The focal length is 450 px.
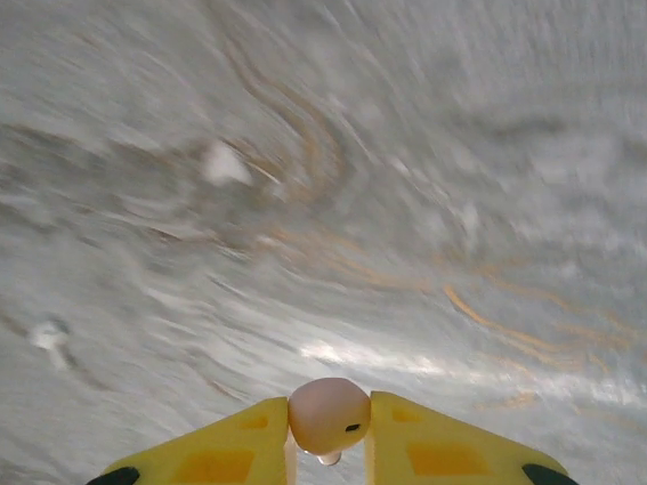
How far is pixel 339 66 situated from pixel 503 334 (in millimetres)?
115

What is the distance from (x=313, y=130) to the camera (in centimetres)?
17.4

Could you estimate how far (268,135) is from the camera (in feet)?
0.598

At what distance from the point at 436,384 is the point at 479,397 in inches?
0.67

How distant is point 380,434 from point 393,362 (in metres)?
0.113

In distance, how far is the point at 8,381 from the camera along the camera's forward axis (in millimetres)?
309

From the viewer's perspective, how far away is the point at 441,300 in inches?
6.64

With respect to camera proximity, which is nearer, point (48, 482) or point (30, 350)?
point (30, 350)

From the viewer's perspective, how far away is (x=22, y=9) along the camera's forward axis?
22.2 cm

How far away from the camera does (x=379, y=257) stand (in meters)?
0.175

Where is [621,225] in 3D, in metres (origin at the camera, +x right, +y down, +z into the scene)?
(0.094, -0.005, 0.139)

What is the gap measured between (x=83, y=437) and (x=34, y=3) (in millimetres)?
254

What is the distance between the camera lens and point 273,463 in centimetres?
6.4

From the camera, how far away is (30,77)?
230 mm

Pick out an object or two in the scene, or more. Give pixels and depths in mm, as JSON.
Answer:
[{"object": "marble table", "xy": [438, 204], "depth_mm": 161}, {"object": "pale earbud", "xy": [326, 417], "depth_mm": 81}]

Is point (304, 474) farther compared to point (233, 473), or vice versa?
point (304, 474)

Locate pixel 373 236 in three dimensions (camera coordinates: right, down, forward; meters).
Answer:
(0.020, -0.002, 0.174)

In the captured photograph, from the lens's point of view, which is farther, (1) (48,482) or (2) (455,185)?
(1) (48,482)
